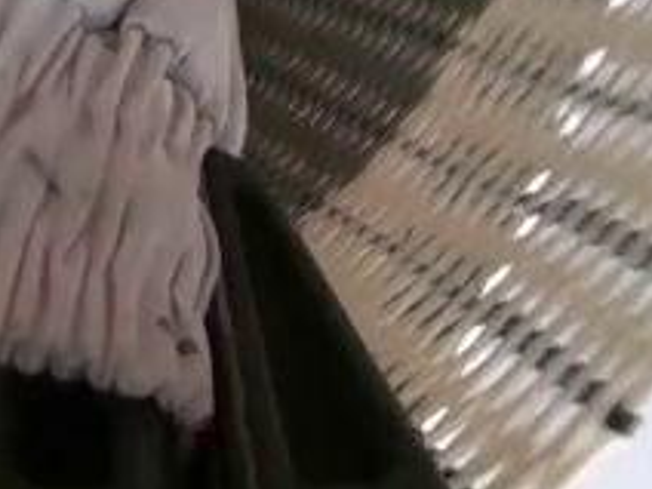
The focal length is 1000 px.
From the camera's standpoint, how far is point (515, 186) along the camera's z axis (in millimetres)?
354

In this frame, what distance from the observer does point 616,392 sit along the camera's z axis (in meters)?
0.300

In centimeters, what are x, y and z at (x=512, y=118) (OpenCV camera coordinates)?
(6.1, -4.3, 36.6)

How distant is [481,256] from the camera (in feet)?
1.131

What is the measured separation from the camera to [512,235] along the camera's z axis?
34.4 cm

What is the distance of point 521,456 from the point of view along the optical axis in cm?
29.9

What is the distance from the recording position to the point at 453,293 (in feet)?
1.123

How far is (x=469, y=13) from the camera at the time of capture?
390mm

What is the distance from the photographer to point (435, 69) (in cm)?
39.2

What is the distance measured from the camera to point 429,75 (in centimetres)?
39.2
